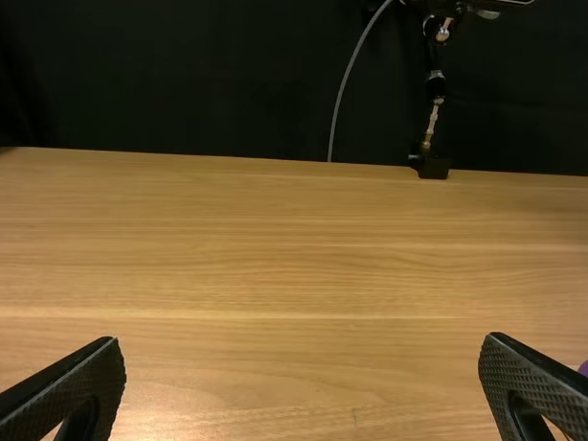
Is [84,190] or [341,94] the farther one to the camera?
[341,94]

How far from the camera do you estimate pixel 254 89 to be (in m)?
0.63

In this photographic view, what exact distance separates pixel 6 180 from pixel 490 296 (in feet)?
1.90

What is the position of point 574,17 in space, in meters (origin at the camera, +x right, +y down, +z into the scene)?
(0.478, -0.346, 0.634)

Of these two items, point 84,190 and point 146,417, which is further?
point 84,190

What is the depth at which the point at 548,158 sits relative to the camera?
76.1 cm

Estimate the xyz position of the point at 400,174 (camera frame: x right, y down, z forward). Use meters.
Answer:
(0.171, -0.075, 0.602)

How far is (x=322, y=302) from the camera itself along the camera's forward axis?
0.33m

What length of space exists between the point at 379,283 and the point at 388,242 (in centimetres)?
7.8

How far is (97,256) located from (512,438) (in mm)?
367

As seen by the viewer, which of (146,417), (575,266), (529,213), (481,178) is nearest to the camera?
(146,417)

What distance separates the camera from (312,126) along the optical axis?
0.67 metres

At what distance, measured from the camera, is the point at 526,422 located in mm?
66

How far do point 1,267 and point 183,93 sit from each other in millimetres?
397

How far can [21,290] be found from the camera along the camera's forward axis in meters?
0.31

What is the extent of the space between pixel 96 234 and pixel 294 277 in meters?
0.21

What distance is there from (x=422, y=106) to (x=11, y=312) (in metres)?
0.65

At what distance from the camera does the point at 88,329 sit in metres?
0.28

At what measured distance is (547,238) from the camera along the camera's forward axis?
1.502 feet

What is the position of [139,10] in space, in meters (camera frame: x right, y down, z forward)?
(-0.234, -0.318, 0.563)

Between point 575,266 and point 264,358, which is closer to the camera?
point 264,358

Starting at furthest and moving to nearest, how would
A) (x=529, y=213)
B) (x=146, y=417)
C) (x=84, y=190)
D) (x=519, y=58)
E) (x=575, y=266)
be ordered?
(x=519, y=58)
(x=529, y=213)
(x=84, y=190)
(x=575, y=266)
(x=146, y=417)

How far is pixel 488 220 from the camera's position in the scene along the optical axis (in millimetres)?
486
